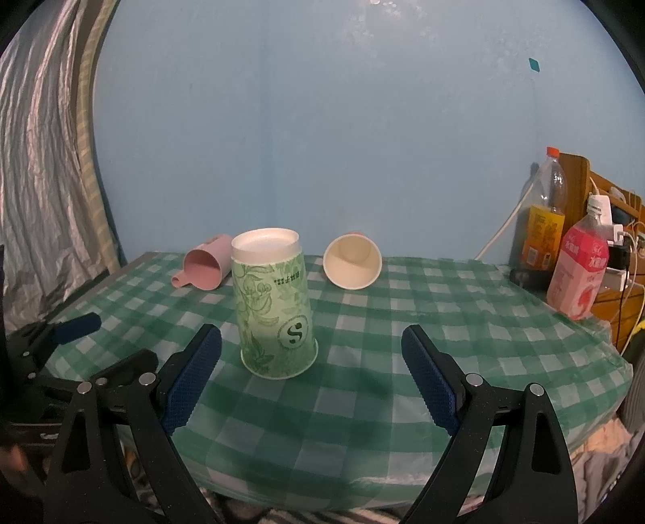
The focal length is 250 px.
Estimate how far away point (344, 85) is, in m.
0.353
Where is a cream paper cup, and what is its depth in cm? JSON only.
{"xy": [352, 262], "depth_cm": 43.5}
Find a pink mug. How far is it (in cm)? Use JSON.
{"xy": [205, 262], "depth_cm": 42.9}
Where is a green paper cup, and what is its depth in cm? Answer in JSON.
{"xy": [274, 306], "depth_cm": 19.8}
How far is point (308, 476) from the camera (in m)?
0.132
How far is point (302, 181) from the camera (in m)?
0.442
